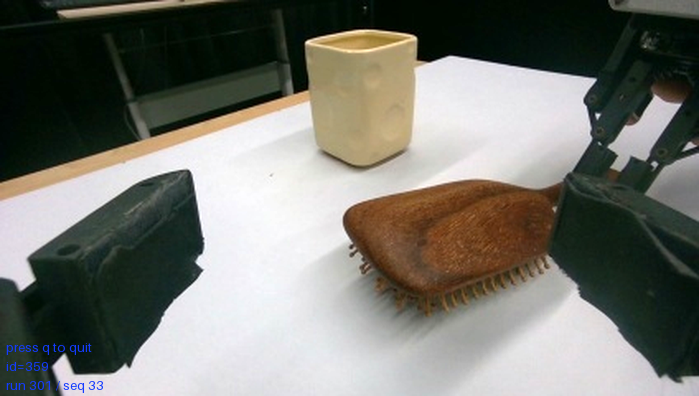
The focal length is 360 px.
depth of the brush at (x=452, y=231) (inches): 8.0
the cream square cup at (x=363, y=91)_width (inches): 3.8
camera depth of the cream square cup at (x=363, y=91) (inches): 11.6
